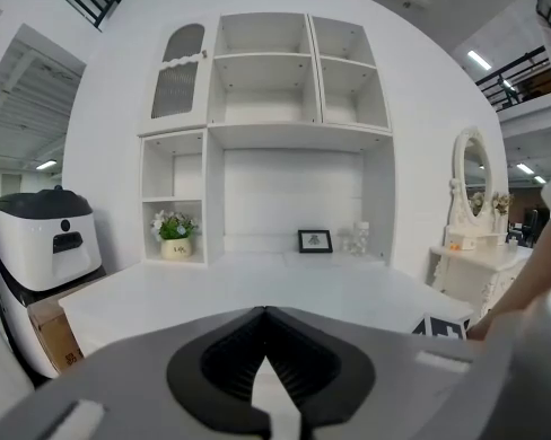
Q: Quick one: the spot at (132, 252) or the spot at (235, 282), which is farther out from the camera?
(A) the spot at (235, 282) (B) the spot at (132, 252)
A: B
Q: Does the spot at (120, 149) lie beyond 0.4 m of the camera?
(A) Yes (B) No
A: A
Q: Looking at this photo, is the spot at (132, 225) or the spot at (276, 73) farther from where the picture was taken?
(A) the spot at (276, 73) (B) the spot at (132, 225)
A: B
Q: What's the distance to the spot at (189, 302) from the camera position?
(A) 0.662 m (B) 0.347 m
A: B
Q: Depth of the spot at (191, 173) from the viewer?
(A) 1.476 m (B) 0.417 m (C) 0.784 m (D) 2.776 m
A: C
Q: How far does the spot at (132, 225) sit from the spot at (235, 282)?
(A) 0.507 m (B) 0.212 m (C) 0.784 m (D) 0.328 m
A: C
